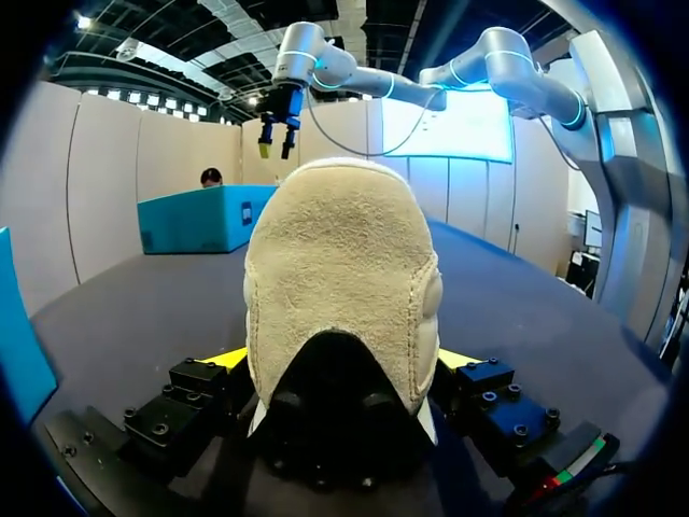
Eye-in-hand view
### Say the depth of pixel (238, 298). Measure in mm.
242mm.

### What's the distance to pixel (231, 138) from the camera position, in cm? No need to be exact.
236cm.

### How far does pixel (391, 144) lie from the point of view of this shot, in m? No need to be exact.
1.65m.

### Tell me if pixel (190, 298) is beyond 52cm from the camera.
Nope.

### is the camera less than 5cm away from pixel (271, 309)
Nope.

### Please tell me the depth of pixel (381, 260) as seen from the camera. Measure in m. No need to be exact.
0.06m.

